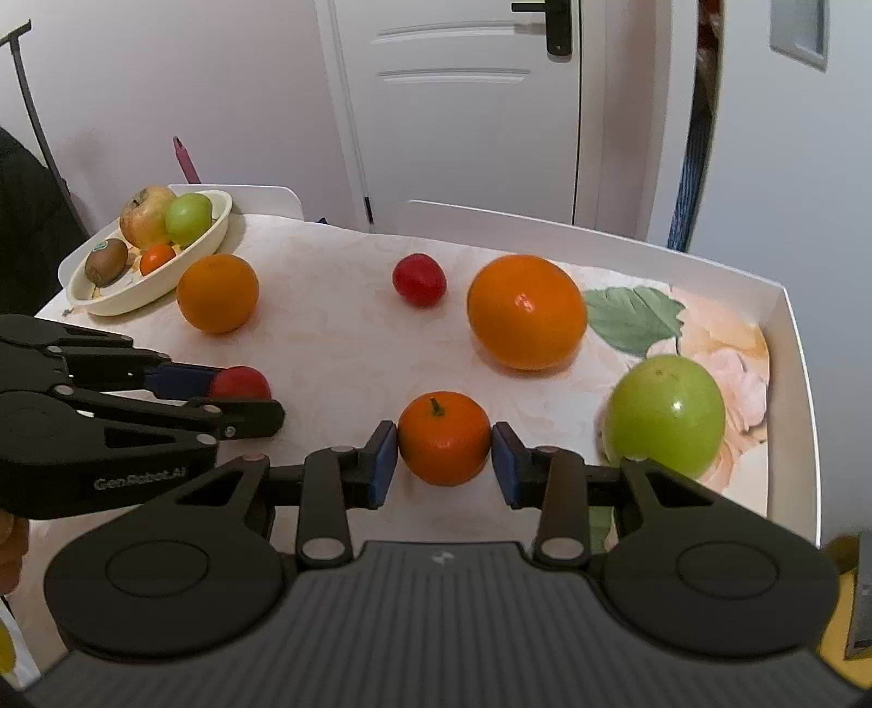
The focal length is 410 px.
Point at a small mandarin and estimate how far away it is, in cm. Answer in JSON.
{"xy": [444, 437], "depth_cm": 12.8}
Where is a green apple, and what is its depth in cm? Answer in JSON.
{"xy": [666, 415], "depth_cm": 12.5}
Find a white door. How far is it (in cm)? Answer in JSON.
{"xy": [464, 109], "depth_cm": 103.4}
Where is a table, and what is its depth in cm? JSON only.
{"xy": [326, 338], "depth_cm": 23.4}
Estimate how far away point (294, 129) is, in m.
1.092
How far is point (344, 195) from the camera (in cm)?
140.4
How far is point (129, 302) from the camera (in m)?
0.257
